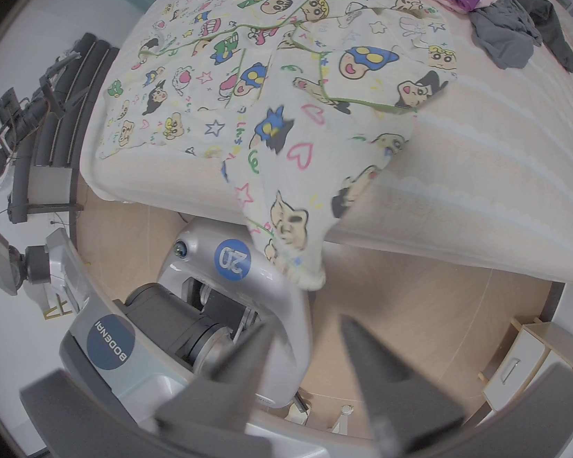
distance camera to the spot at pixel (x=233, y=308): 48 cm
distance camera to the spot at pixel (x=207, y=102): 19 cm
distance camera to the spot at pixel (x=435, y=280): 51 cm
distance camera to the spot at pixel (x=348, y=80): 13 cm
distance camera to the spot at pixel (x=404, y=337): 54 cm
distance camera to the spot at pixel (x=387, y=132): 14 cm
